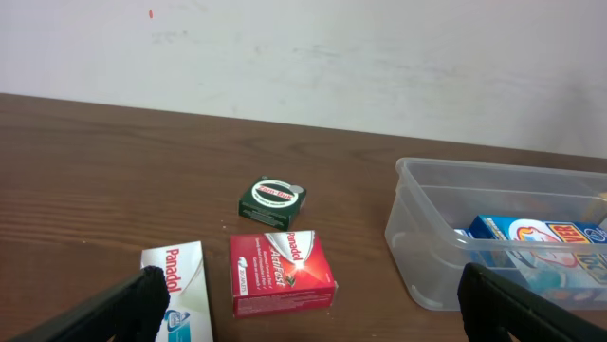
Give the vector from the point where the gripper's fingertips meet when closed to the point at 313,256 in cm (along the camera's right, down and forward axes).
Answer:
(0.8, 4.5, 19.3)

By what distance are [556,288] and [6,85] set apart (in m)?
0.853

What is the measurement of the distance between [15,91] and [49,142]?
21.9 centimetres

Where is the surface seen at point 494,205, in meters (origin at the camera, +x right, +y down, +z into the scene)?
(0.235, 0.042, 0.381)

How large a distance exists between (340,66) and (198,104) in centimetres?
27.8

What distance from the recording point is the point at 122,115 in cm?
55.0

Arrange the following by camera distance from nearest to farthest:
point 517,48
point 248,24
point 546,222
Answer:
point 546,222
point 248,24
point 517,48

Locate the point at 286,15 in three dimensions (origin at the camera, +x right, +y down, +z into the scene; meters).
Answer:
(-0.033, -0.263, 0.516)

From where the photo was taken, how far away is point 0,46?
51.8 cm

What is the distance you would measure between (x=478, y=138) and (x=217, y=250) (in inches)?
23.47

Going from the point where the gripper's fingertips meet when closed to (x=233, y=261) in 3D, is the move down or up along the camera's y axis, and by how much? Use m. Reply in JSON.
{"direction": "down", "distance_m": 0.045}

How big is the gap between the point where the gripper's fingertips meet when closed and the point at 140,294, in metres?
0.045

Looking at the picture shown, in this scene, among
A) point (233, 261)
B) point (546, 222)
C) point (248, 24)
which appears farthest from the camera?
point (248, 24)

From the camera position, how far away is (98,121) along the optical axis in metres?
0.519

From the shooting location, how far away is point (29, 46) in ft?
1.707

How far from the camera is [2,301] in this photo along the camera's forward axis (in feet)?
0.793

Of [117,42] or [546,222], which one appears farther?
[117,42]

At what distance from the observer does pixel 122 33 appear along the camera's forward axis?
51.7 cm

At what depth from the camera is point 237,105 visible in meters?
0.593

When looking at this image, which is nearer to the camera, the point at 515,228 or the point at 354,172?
the point at 515,228

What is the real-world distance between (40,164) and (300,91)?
409mm

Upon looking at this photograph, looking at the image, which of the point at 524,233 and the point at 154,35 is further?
the point at 154,35

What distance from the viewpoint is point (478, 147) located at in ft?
2.163

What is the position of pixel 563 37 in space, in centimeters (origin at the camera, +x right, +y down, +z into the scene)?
(47.1, -24.6, 55.8)

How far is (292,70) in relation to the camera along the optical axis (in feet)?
1.847

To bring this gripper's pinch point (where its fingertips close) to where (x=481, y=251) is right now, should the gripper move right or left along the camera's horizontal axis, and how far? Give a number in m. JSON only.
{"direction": "right", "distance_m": 0.139}

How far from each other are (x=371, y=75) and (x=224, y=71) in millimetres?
271
